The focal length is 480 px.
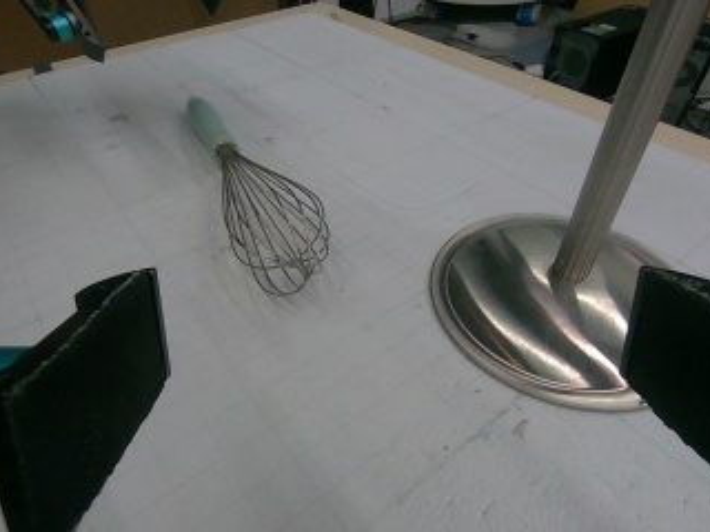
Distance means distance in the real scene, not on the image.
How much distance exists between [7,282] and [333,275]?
199 millimetres

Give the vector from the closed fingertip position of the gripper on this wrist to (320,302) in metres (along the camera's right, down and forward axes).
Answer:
(-0.025, 0.014, 0.158)

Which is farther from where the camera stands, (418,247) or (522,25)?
(522,25)

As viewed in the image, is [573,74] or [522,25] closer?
[573,74]

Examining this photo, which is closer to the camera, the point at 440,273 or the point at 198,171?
the point at 440,273

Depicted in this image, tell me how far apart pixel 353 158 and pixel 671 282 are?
0.33 metres

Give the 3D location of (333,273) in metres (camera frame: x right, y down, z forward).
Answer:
(-0.013, 0.005, 0.288)

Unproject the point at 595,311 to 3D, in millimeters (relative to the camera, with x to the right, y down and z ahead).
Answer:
(124, 23, 251)

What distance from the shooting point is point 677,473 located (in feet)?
0.65

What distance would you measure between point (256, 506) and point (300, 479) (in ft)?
0.07

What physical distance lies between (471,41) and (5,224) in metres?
2.43

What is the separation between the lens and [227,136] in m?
0.39

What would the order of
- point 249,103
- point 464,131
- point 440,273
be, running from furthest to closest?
point 249,103, point 464,131, point 440,273

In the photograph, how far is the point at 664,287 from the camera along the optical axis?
78mm

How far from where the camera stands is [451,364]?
0.783 feet

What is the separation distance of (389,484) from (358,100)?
371 mm

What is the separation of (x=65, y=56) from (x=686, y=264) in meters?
2.04

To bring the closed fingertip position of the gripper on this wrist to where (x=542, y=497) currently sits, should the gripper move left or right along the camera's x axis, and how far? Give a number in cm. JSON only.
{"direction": "right", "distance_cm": 6.8}

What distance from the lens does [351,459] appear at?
0.668ft

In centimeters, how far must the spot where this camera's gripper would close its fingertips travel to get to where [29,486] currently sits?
7.5

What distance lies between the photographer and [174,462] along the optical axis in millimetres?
203

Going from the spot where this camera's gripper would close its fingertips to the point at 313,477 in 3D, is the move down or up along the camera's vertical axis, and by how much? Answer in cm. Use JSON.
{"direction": "down", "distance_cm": 8.1}

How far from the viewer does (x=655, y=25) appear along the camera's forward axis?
7.02 inches

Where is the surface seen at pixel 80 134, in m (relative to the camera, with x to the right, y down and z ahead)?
(-0.250, -0.120, 0.430)

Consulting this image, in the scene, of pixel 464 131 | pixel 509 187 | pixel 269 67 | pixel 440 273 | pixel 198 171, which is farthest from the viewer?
pixel 269 67

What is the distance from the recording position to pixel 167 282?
284 millimetres

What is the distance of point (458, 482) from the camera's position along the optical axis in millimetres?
196
